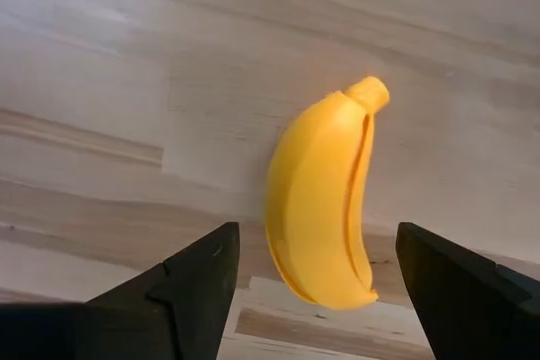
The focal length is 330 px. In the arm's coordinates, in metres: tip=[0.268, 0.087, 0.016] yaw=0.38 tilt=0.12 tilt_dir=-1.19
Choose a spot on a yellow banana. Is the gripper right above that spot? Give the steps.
Yellow banana: pixel (322, 209)
Spot straight below the gripper: (325, 239)
Gap right in the picture ~ -0.002 m
Gap up in the picture ~ 0.012 m
Picture right, in the arm's axes = (cos(yaw), sin(yaw)) = (cos(0.38), sin(0.38)) = (0.929, 0.371)
Picture up, in the arm's axes = (-sin(yaw), cos(yaw)) = (-0.371, 0.929)
Move = gap right * picture right + gap up * picture up = -0.002 * (0.929, 0.371) + 0.012 * (-0.371, 0.929) = (-0.006, 0.010) m
Goal = tip + move = (0.268, 0.087) + (-0.006, 0.010) = (0.262, 0.097) m
Length of the move = sqrt((-0.006)**2 + 0.010**2) = 0.012 m
Lined up (within 0.02 m)? 0.012 < 0.02, so yes
